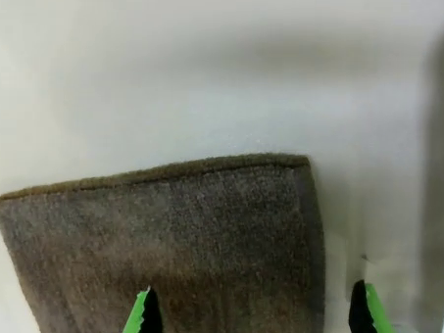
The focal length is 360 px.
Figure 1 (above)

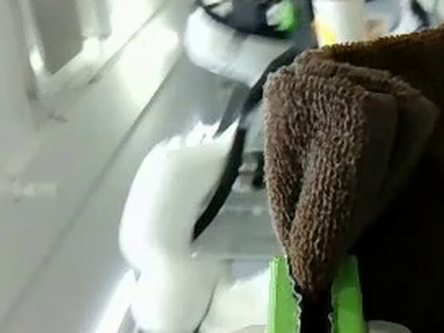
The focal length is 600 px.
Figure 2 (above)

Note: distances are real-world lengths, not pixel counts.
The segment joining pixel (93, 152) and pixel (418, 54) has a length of 323.5 cm.
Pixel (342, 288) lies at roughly 12.1 cm from the camera.
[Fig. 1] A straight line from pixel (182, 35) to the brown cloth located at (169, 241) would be 8.7 cm long.
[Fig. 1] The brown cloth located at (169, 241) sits 15.0 cm from the camera.
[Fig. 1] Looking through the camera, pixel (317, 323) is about 14.8 cm away.
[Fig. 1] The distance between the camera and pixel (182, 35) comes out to 14.1 cm.
